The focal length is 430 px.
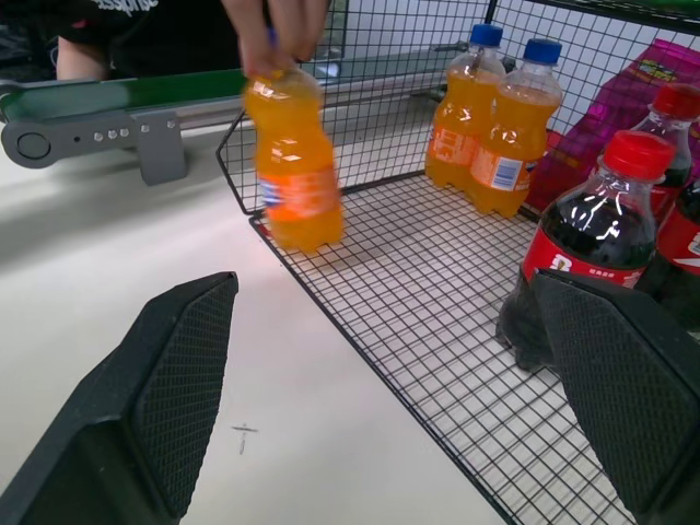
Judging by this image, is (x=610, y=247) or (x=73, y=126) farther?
(x=73, y=126)

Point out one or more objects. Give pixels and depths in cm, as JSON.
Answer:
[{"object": "bottle", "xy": [294, 174], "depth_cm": 29.9}]

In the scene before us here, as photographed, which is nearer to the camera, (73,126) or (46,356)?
(46,356)

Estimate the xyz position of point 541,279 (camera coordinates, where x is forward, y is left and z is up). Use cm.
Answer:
(9.5, -4.3, -0.4)

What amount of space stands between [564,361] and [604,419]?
1.4 cm

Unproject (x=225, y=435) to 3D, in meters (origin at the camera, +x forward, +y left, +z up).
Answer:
(0.231, 0.065, -0.095)

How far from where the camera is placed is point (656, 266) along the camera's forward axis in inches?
11.66

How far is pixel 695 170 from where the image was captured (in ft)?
1.131

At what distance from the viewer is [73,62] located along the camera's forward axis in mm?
811

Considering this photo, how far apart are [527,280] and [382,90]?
370 mm

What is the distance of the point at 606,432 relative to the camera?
7.4cm

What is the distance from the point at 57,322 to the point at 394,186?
33.0 centimetres

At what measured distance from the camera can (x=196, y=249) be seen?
353mm

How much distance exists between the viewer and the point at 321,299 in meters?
0.322

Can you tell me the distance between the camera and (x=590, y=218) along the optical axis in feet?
0.746

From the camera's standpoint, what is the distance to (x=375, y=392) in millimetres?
263

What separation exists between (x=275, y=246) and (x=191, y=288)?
286 mm

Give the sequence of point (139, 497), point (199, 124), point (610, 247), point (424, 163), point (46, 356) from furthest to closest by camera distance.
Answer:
point (424, 163), point (199, 124), point (46, 356), point (610, 247), point (139, 497)
